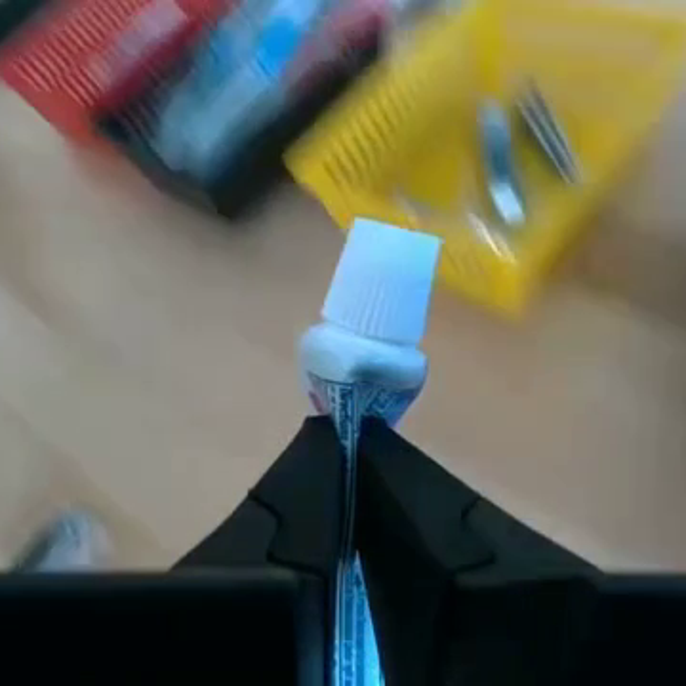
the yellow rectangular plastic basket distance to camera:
30.5 cm
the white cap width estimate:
1.7 cm
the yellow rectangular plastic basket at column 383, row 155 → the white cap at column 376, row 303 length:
21.8 cm
